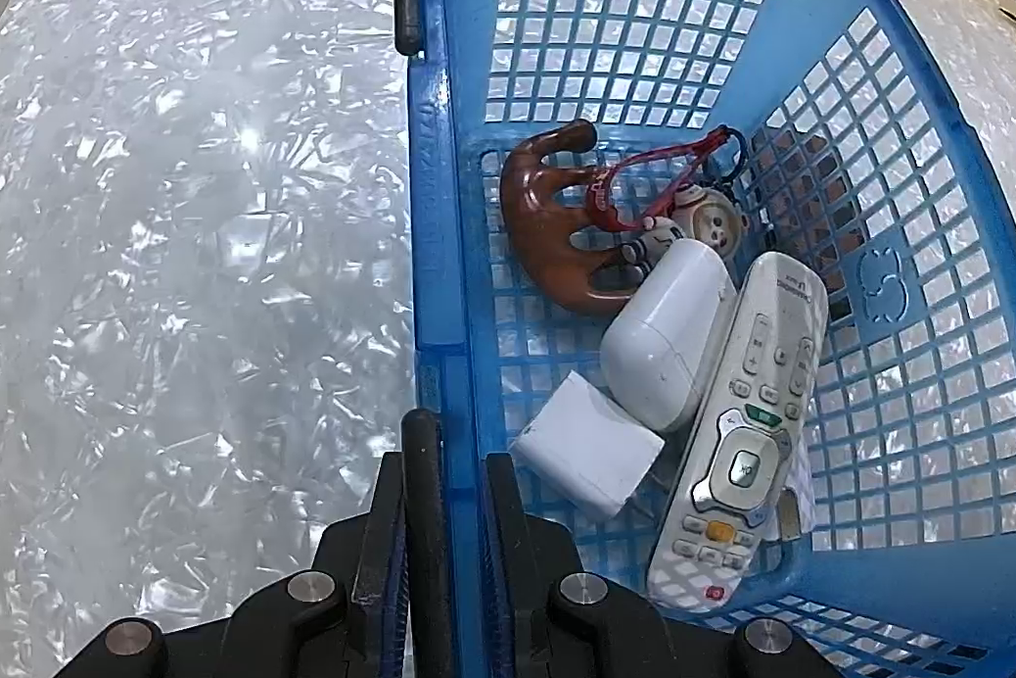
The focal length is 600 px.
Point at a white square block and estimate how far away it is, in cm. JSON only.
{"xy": [590, 450], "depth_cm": 20.6}
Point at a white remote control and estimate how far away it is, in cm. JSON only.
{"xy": [740, 430], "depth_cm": 20.0}
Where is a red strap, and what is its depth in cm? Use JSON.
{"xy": [599, 206], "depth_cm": 24.3}
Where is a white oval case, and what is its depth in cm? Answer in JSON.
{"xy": [661, 344], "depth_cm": 20.5}
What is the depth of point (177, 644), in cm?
6.8
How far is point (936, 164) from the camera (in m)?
0.154
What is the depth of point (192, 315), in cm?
24.8
